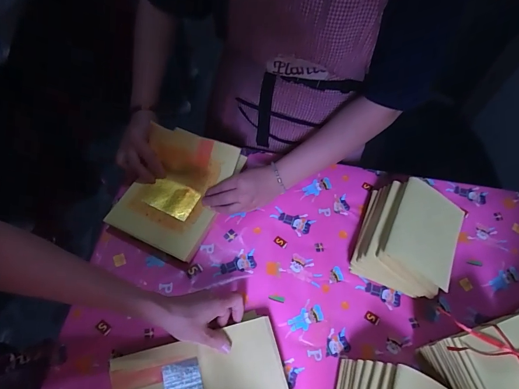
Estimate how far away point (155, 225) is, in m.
0.55
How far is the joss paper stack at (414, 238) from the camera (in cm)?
58.8
